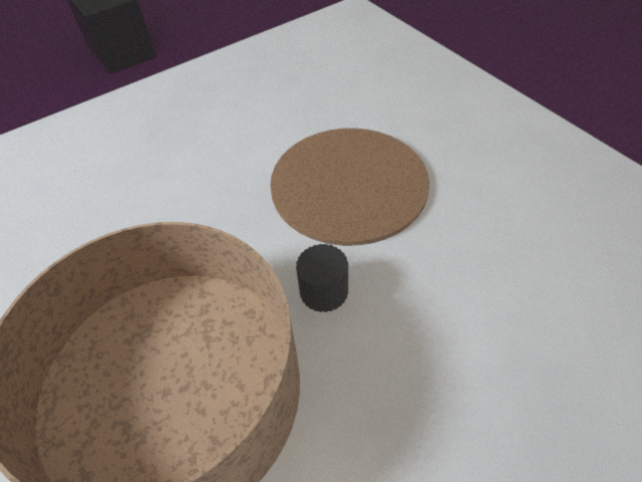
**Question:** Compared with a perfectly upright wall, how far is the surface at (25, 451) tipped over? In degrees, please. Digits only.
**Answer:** 0

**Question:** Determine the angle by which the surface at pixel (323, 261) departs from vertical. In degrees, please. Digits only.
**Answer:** 90

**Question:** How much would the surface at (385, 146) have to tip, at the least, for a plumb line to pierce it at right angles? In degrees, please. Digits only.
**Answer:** 0

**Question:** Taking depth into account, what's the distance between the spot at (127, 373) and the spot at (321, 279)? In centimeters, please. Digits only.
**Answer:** 9.8

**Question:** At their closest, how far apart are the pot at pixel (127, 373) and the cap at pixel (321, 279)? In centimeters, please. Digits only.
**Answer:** 1.5

